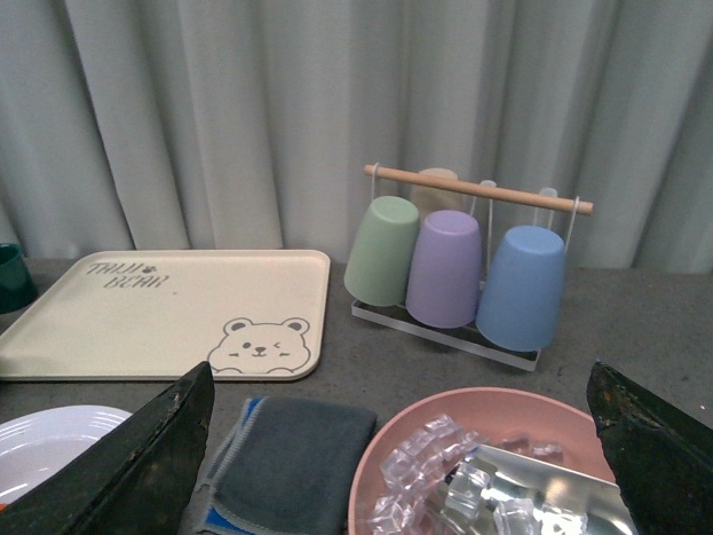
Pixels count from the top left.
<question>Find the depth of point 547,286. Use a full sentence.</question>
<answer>The scene depth at point 547,286 is 41.5 cm.</answer>
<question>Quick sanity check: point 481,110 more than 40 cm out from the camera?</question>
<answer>yep</answer>
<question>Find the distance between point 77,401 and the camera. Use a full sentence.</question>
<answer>From where the picture was taken, point 77,401 is about 46.7 cm away.</answer>
